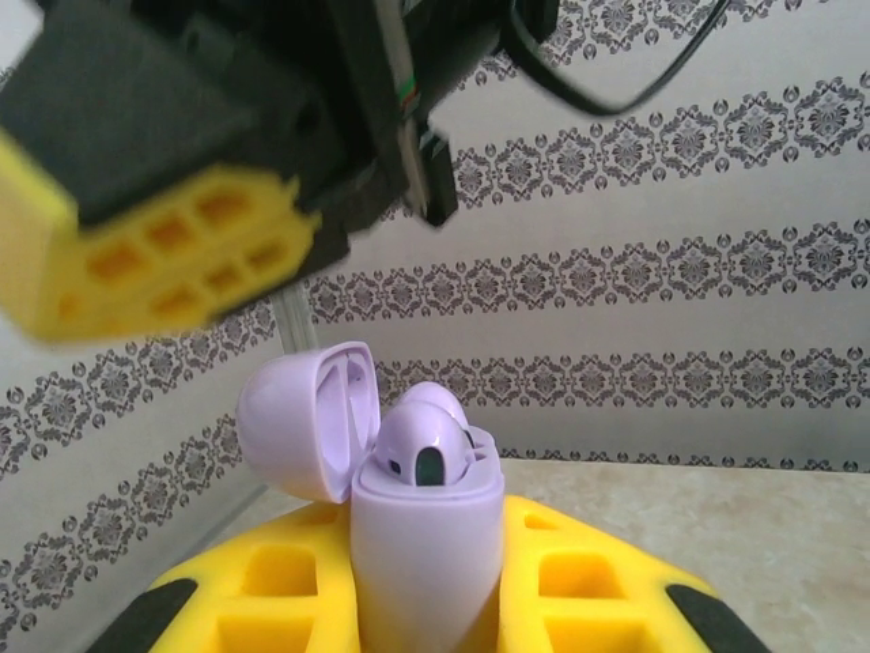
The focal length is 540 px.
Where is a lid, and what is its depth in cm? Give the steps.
Position in the image: (309, 408)
Opposite edges: (300, 353), (318, 499)
Size in the image = sqrt((318 - 300)**2 + (499 - 353)**2) = 147 px
Real size ~ 2.0 cm
Depth = focal length * real size / size in the image = 540 * 2.0 / 147 = 7.3 cm
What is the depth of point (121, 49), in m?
0.10
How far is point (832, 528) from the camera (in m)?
0.46
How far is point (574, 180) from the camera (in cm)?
59.8
